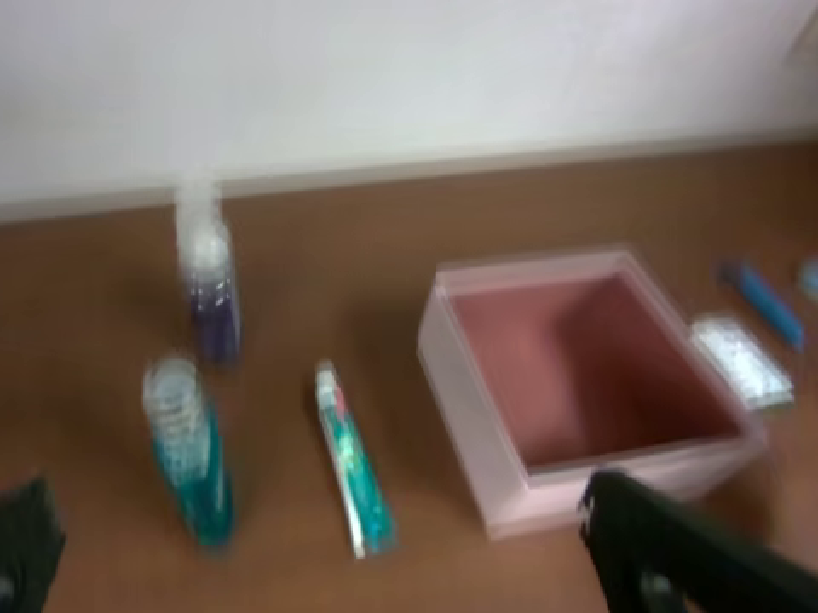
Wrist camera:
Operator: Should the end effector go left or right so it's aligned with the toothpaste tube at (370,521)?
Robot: The answer is right.
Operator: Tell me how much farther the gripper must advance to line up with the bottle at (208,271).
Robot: About 338 millimeters, forward only.
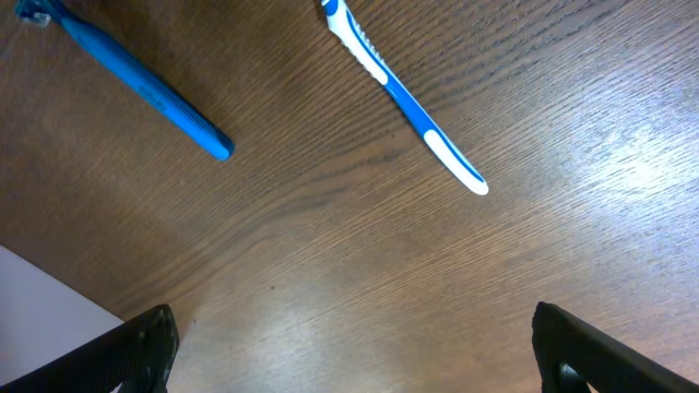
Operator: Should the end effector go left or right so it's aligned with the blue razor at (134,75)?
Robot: The answer is left.
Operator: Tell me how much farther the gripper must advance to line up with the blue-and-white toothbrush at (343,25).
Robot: About 97 millimeters, forward only.
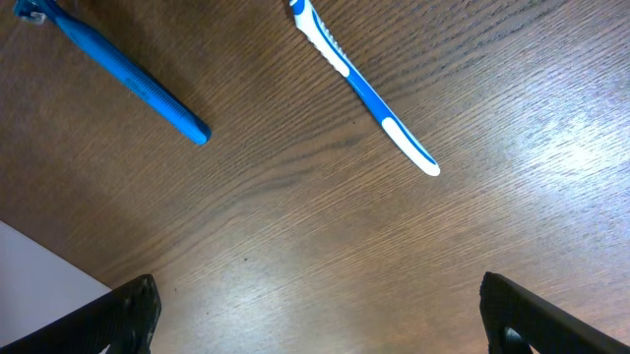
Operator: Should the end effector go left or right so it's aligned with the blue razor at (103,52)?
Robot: The answer is left.
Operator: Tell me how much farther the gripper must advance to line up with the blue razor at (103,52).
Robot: About 105 millimeters, forward only.
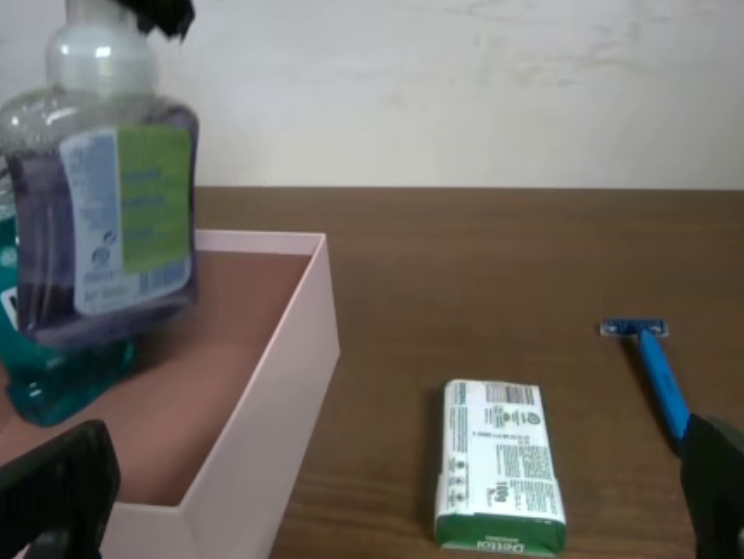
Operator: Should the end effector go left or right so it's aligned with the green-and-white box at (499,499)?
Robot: The answer is right.
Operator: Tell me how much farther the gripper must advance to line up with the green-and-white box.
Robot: About 107 millimeters, forward only.
